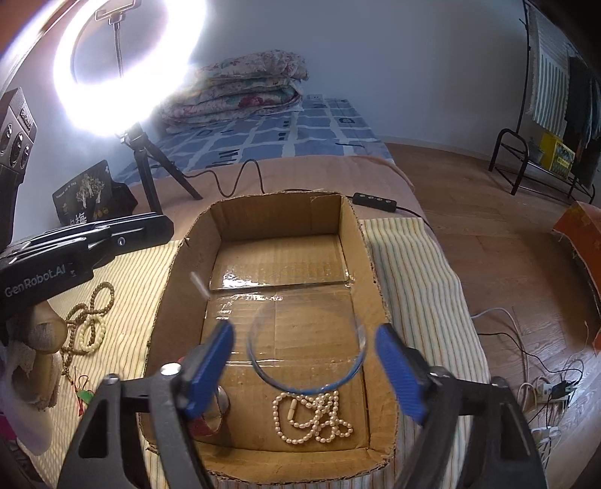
Which is farther away in this picture, the spot at pixel x=329, y=201 or the spot at pixel x=210, y=399?
A. the spot at pixel x=210, y=399
B. the spot at pixel x=329, y=201
B.
Which is farther away in this picture, the spot at pixel x=460, y=112 or the spot at pixel x=448, y=369?
A. the spot at pixel x=448, y=369
B. the spot at pixel x=460, y=112
B.
Which is farther away in this picture, the spot at pixel x=137, y=224 or the spot at pixel x=247, y=318?
A. the spot at pixel x=247, y=318
B. the spot at pixel x=137, y=224
A.
Find the depth of the spot at pixel x=297, y=149.
A. 0.551 m
B. 0.350 m
A.
I want to know how far the spot at pixel x=297, y=149 is from the spot at pixel x=247, y=318.
A. 1.688 m
B. 0.477 m
C. 0.898 m
B.
